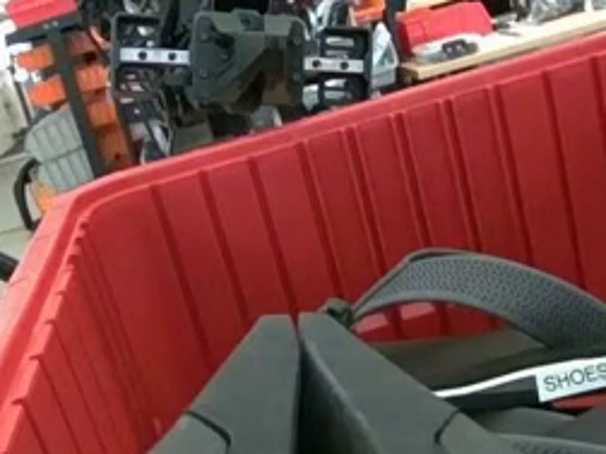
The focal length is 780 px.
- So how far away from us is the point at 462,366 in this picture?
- 38.2 centimeters
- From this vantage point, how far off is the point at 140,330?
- 47.7 centimeters
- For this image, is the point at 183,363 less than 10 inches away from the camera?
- no
